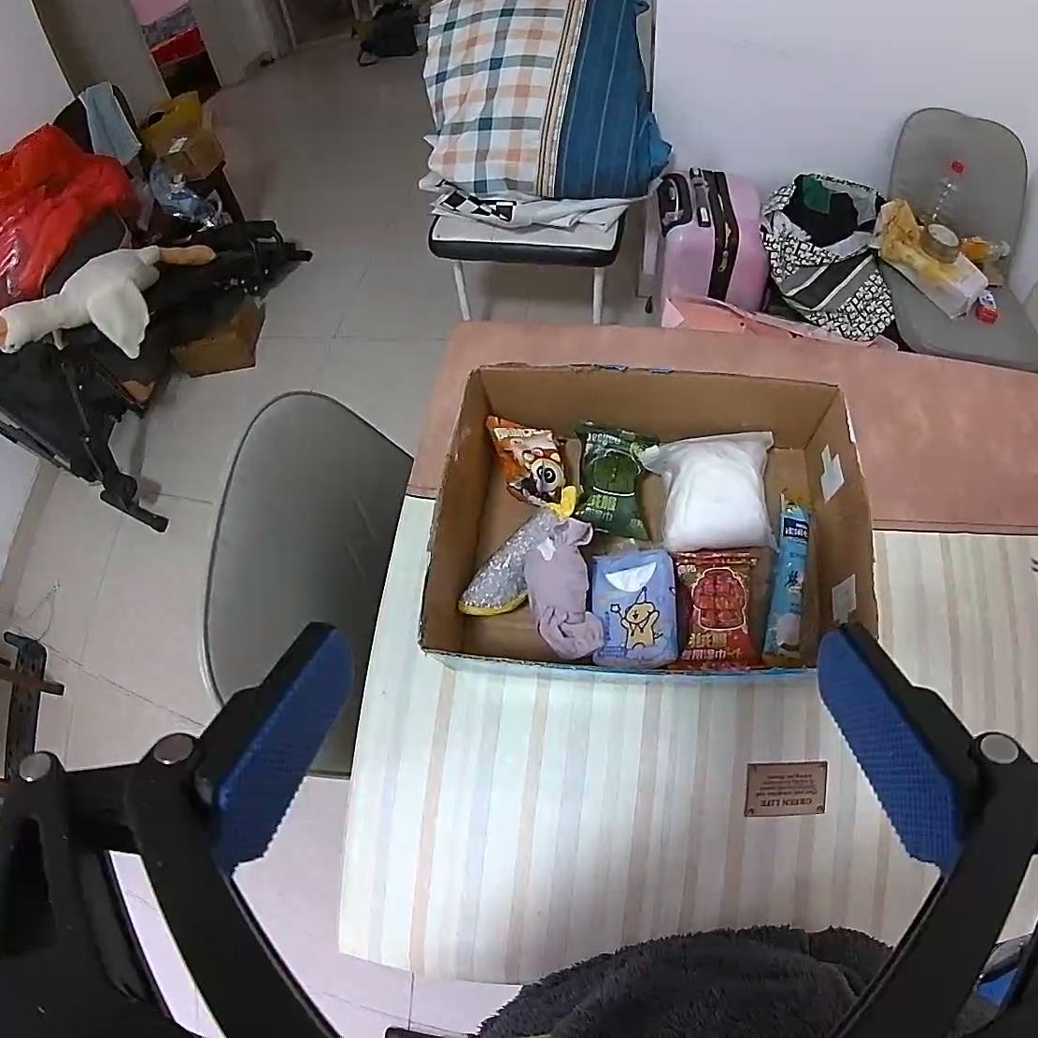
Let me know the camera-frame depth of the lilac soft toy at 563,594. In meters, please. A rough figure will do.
about 0.45 meters
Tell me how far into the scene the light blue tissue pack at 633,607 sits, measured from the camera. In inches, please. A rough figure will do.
about 18 inches
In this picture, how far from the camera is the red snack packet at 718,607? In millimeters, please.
about 457 millimeters
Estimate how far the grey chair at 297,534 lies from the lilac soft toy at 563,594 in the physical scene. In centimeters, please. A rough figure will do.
about 26 centimeters
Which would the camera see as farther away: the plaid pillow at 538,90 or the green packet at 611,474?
the plaid pillow
